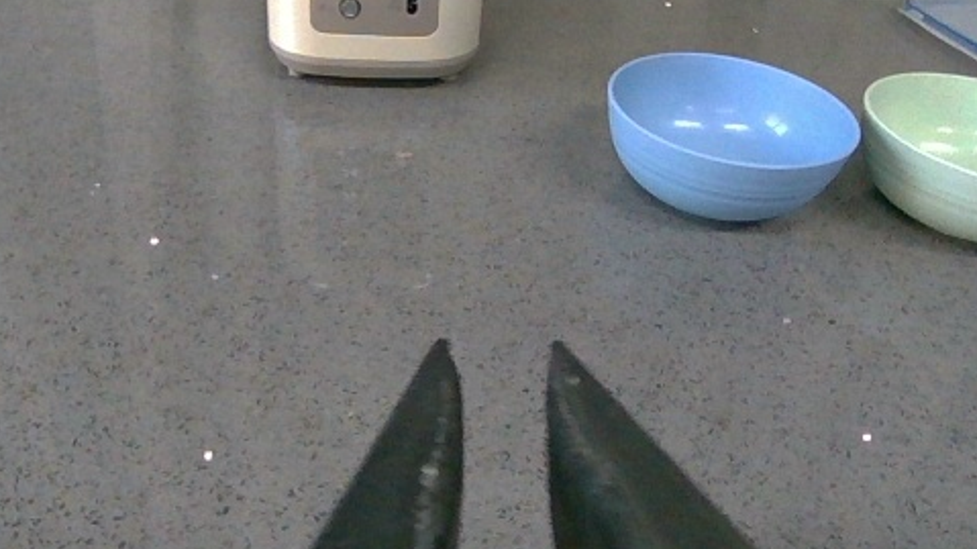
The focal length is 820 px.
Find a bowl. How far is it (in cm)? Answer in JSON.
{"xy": [733, 139], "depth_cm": 50.1}
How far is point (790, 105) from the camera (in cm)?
48.5
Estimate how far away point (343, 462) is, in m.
0.305
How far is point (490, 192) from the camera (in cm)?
46.8
